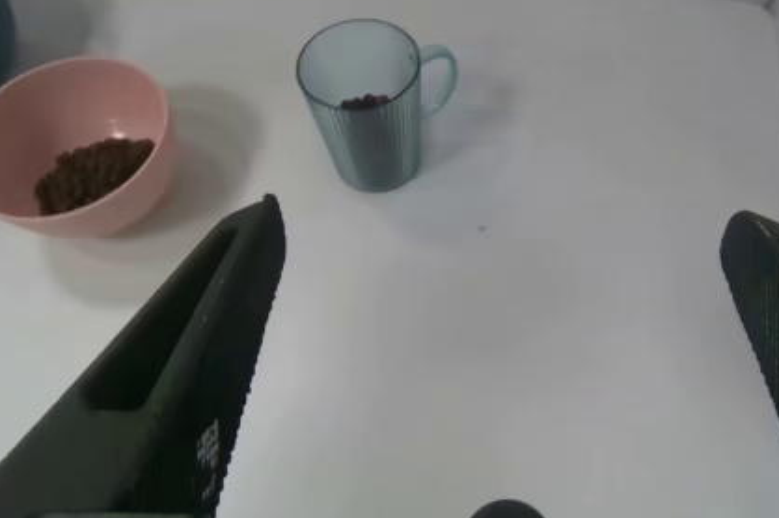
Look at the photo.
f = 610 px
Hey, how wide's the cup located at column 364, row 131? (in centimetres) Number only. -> 9
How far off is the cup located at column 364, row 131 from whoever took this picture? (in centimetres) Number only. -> 40
